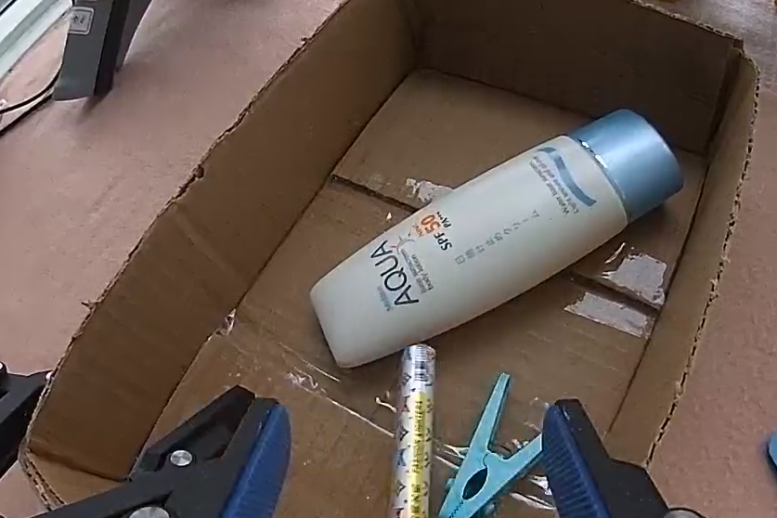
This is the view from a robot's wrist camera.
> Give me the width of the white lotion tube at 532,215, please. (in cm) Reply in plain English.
4.3cm wide.
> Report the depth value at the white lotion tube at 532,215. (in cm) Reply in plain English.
It's about 19.1cm away.
